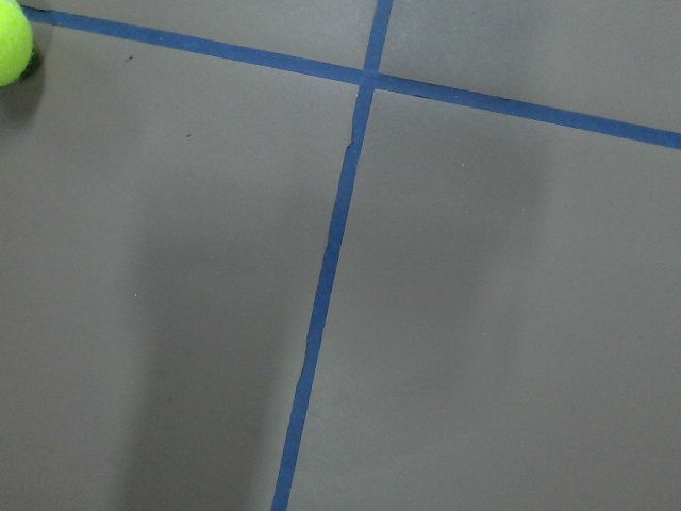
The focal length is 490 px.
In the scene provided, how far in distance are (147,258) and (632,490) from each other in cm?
35.6

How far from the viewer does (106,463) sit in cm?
33.0

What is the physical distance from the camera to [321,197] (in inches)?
12.79

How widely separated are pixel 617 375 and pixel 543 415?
0.182 ft

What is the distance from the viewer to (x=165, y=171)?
0.327 metres

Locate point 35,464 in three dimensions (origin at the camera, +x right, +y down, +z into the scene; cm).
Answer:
(-20.7, 14.2, 33.1)

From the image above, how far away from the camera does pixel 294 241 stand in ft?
1.068

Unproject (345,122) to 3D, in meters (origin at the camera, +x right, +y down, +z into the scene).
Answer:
(0.002, -0.086, 0.324)

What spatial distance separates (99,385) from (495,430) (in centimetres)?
26.5

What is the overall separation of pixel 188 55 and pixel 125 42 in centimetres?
4.4

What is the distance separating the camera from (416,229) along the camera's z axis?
0.324 meters

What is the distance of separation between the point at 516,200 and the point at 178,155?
0.738 feet

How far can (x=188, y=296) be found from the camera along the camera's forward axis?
328 mm

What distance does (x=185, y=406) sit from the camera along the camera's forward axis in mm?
328

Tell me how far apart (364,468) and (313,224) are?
16.6 centimetres

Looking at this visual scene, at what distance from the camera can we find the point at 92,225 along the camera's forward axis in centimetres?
32.9

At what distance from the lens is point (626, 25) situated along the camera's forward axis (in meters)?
0.320

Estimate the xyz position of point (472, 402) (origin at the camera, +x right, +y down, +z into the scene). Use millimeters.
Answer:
(86, 98, 324)
